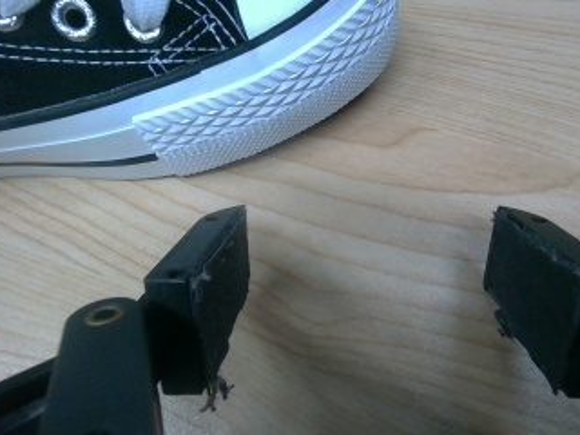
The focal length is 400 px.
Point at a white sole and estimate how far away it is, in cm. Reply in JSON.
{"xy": [198, 124], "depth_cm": 11.0}
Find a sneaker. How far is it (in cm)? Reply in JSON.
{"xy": [104, 87], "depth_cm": 10.6}
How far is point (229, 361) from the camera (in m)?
0.102
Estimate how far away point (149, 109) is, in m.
0.107
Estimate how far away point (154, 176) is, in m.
0.130
